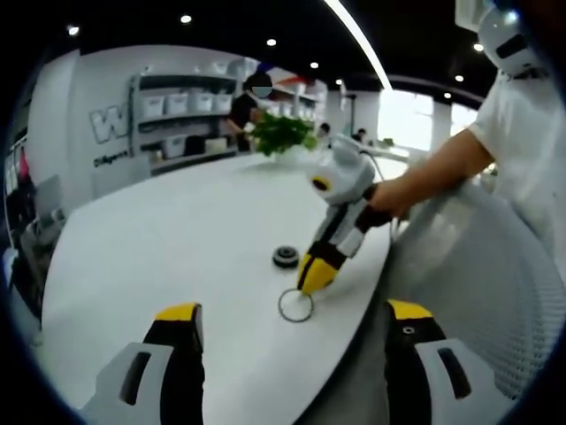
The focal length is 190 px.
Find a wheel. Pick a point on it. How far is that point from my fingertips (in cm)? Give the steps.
Where the fingertips would meet: at (294, 305), depth ≈ 11.6 cm
Wheel: at (286, 257), depth ≈ 29.2 cm
Forward = object depth − fingertip depth = 29.2 − 11.6 = 17.6 cm
Right of the fingertips ≈ -0.8 cm
Down from the fingertips ≈ 0.3 cm
Distance = √(forward² + right² + down²) = √(17.6² + (-0.8)² + 0.3²) = 17.6 cm
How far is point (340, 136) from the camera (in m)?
0.206
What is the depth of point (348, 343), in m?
0.174
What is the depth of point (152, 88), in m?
1.521
